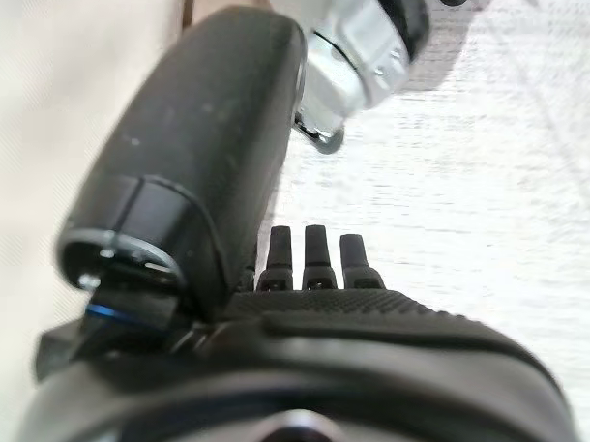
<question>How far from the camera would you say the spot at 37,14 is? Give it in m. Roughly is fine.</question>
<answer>0.24</answer>
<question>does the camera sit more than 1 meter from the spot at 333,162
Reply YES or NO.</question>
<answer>NO</answer>
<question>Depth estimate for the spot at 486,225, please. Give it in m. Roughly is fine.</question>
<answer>0.57</answer>
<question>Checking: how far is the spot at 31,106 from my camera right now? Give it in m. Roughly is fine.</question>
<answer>0.25</answer>
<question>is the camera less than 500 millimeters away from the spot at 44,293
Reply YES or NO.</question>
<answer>YES</answer>
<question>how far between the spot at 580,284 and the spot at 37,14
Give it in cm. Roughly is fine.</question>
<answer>87</answer>
